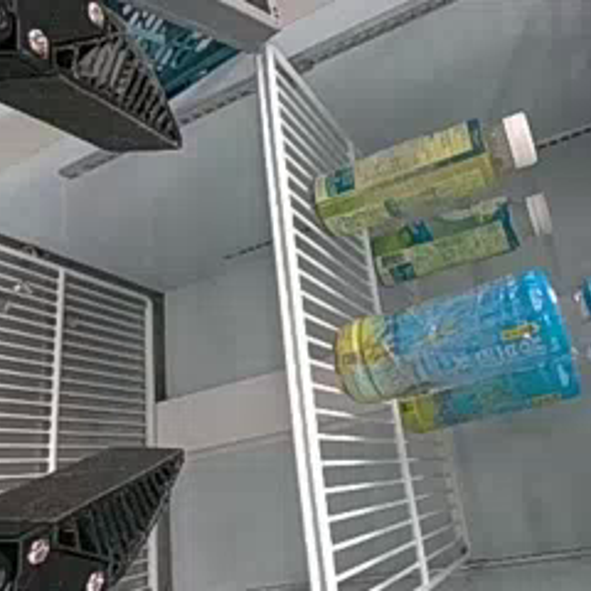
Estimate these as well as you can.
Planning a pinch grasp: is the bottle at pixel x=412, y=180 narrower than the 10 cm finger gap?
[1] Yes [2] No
[1] Yes
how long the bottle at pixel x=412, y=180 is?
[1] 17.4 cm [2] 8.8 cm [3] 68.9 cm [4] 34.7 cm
[1] 17.4 cm
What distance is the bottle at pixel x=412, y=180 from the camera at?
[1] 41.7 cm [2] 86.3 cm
[1] 41.7 cm
